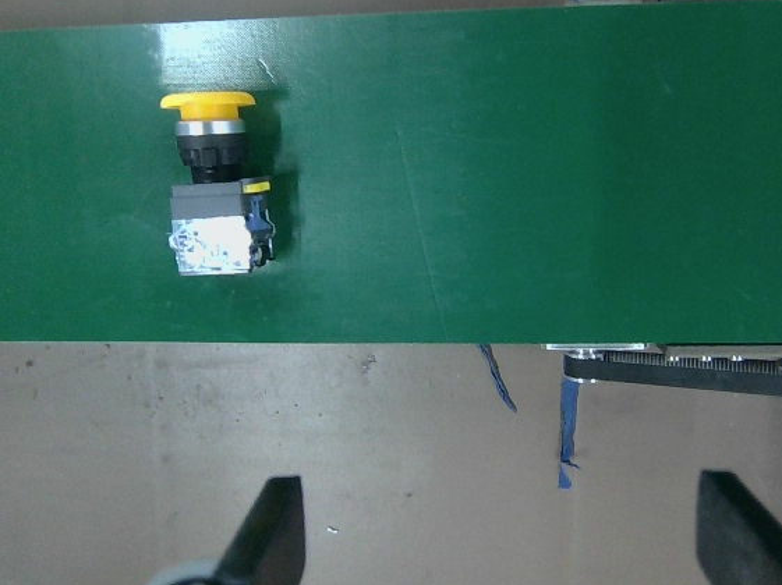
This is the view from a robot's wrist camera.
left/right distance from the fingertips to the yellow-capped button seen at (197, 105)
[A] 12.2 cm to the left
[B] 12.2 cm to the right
A
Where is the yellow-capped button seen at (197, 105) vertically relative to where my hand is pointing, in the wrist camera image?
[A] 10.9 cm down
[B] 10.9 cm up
B
